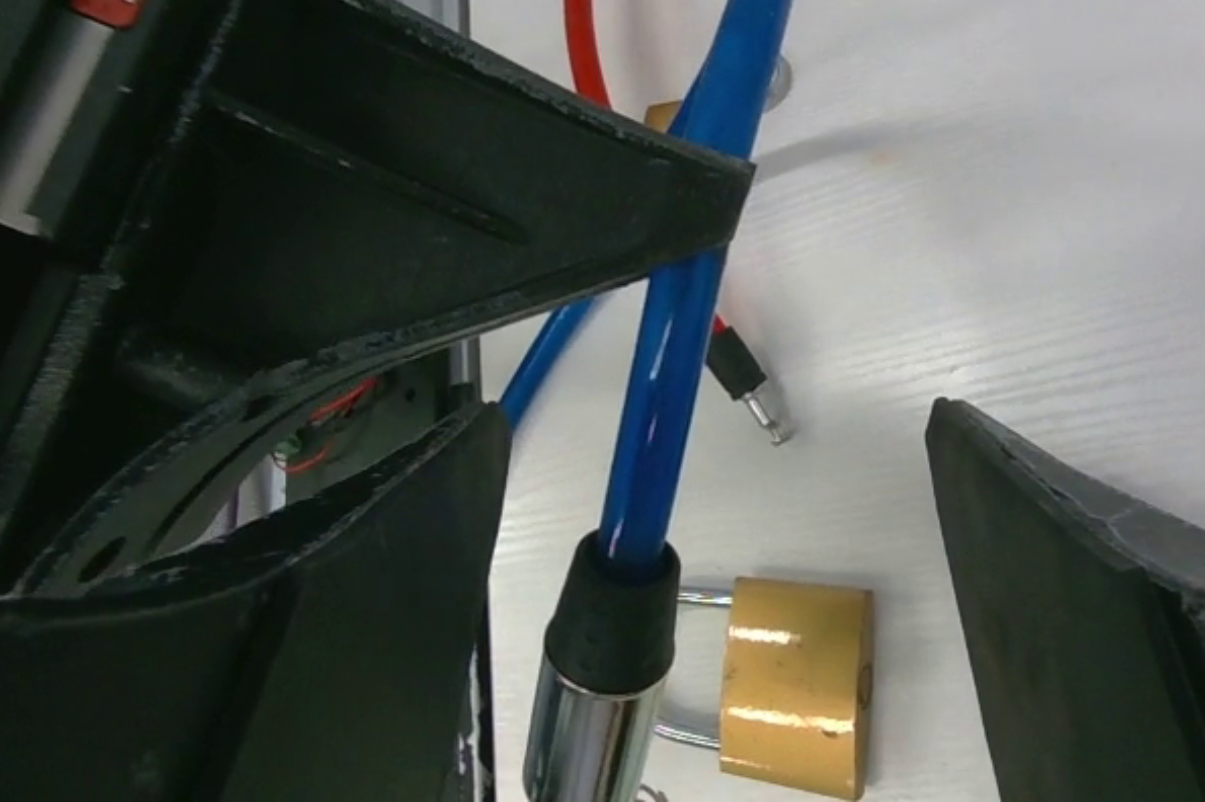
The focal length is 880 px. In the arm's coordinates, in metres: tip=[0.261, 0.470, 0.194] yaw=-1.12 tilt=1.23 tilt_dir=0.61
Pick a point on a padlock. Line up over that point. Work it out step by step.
Padlock: at (794, 681)
Where the gripper would land: (929, 509)
Error right in the image: about -0.047 m
Error up in the image: about -0.057 m
Image right, in the arm's axes = (cos(yaw), sin(yaw)) = (cos(-1.12), sin(-1.12)) = (0.436, -0.900)
Image up, in the arm's axes = (-sin(yaw), cos(yaw)) = (0.900, 0.436)
Move = error right * image right + error up * image up = -0.047 * (0.436, -0.900) + (-0.057) * (0.900, 0.436) = (-0.072, 0.017) m
New position = tip + move = (0.261, 0.470) + (-0.072, 0.017) = (0.189, 0.487) m
Distance to move = sqrt((-0.072)^2 + 0.017^2) = 0.074 m
Lined up before moving (within 0.02 m)? 0.074 >= 0.02, so no
